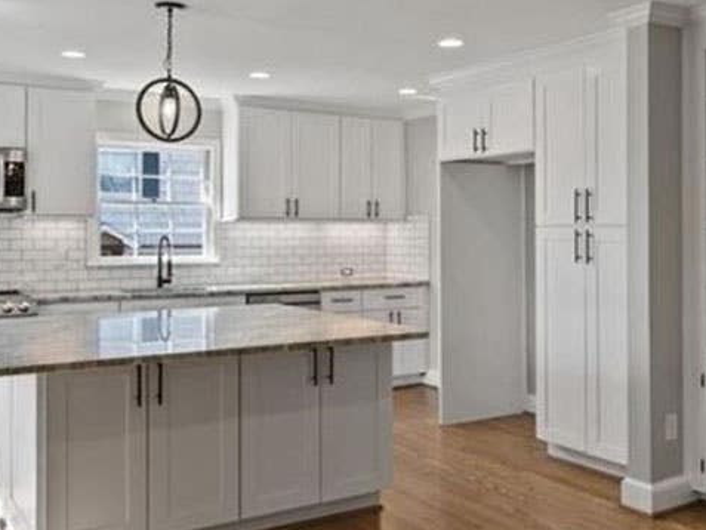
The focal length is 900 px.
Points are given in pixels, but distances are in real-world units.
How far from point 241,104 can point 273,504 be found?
387 cm

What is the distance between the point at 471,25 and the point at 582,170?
1.04m

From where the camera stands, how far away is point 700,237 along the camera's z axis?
4.39m

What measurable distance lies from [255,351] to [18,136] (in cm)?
347

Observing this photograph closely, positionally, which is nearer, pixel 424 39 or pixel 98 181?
pixel 424 39

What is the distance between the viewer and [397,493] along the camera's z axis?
4.69m

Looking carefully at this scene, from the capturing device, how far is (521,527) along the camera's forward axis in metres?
4.14

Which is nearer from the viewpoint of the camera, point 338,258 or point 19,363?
point 19,363

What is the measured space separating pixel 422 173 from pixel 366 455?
4095 millimetres

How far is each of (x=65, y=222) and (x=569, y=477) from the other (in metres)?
4.07

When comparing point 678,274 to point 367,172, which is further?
point 367,172

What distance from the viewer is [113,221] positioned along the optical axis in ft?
23.2

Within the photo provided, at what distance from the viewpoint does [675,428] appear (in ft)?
14.5

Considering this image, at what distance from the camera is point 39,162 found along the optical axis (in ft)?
20.9

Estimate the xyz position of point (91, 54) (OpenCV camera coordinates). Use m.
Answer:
(-1.57, -1.26, 5.47)

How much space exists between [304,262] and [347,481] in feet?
12.4

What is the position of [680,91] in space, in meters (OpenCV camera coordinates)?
(1.63, -0.86, 4.43)

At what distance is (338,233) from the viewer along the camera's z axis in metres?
8.11

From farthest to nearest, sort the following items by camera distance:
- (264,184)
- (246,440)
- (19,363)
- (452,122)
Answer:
(264,184)
(452,122)
(246,440)
(19,363)

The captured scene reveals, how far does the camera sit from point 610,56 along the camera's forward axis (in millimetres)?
4810

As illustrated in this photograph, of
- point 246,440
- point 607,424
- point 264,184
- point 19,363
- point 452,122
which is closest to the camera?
point 19,363

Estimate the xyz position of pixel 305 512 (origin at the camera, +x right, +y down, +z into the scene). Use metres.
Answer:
(-0.22, 1.18, 4.26)

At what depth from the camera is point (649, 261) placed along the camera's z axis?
171 inches
